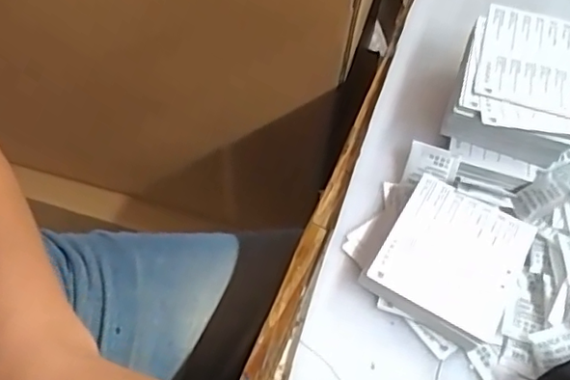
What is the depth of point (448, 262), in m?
0.408
